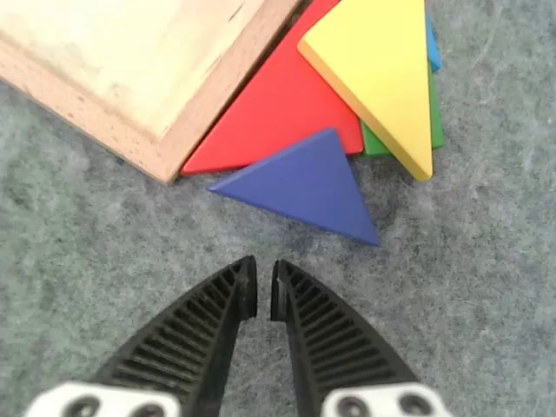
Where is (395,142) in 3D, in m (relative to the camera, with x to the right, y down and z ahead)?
(0.040, -0.024, 0.144)

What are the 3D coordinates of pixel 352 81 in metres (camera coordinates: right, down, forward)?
(0.023, -0.046, 0.140)

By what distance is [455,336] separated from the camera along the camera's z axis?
160 mm

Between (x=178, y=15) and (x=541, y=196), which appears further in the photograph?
(x=541, y=196)

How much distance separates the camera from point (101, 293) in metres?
0.128

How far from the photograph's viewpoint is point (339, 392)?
75 millimetres

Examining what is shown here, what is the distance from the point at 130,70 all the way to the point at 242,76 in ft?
0.125

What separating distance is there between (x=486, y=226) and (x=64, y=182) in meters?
0.164

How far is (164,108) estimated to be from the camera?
5.37 inches

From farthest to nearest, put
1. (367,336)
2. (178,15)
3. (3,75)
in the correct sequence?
(178,15)
(3,75)
(367,336)

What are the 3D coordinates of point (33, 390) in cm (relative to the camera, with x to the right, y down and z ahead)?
(-7.8, 5.6, 12.1)

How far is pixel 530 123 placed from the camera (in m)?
0.179

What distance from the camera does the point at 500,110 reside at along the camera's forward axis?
17.6cm

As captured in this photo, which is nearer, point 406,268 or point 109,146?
point 109,146

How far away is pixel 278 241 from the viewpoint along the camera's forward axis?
14.5 cm

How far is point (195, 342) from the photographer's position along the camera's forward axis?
9.0cm

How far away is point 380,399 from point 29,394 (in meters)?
0.110

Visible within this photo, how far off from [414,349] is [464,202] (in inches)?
2.53

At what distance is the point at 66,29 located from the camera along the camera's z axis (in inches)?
5.15

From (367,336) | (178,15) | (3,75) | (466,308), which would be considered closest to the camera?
(367,336)

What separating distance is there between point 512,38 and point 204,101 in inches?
5.76

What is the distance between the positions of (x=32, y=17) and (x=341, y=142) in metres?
0.112
